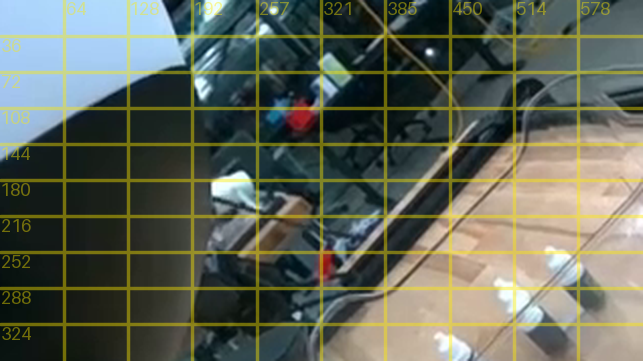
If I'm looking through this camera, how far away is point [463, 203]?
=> 0.75m.
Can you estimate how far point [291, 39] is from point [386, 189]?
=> 1.13m.
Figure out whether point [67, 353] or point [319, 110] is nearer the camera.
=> Point [67, 353].
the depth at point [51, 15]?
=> 0.13m.
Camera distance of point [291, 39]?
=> 4.31m.
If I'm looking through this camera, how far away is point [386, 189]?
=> 4.51m.
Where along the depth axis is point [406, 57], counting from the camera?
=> 4.48m.
